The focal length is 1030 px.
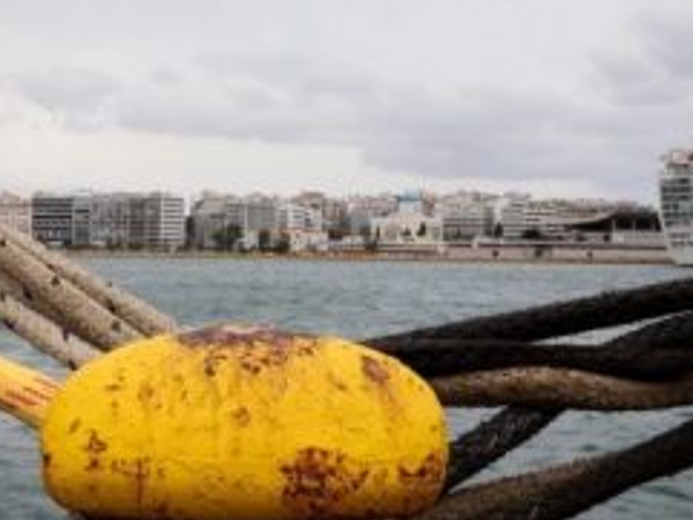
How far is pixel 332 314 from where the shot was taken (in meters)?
34.4

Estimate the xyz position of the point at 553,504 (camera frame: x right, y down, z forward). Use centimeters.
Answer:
(37, 45, 194)

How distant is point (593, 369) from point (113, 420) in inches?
36.3

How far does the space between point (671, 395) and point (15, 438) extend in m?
8.64

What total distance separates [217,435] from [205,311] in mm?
33082

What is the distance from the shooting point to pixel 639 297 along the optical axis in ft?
6.62

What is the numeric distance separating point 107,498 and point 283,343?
1.14ft

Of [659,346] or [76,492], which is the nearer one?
[76,492]

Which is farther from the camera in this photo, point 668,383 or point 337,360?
point 668,383

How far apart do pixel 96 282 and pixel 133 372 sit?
920mm

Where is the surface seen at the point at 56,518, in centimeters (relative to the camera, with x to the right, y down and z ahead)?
(-184, 164, 633)

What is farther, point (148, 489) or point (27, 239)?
point (27, 239)

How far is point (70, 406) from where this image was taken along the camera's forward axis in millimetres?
1534

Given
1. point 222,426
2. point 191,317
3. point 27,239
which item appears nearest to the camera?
point 222,426

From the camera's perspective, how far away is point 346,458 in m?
1.47

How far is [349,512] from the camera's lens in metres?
1.50

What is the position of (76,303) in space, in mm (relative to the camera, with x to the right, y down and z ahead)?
(-585, 93, 2167)

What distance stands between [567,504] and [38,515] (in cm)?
519

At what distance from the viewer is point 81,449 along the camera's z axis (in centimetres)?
149

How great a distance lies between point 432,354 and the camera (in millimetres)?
1927

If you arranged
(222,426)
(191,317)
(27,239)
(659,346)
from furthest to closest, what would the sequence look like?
1. (191,317)
2. (27,239)
3. (659,346)
4. (222,426)

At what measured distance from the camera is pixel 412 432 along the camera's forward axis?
1537 millimetres

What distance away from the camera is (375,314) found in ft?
116
